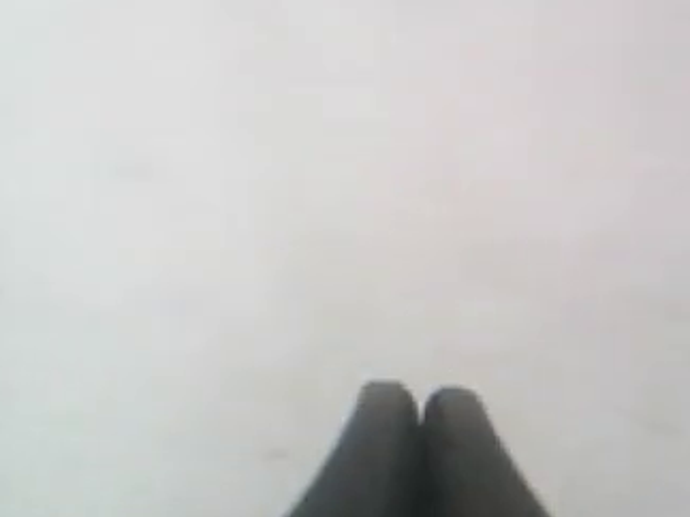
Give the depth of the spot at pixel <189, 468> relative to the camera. Estimated at 23.8 cm.
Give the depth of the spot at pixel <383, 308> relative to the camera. Estimated at 21.8 cm.
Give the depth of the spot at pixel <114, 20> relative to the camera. Estimated at 21.8 cm.
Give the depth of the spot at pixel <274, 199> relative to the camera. Estimated at 21.8 cm.
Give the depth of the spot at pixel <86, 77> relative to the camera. Estimated at 22.3 cm.
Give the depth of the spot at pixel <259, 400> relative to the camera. Estimated at 23.0 cm.
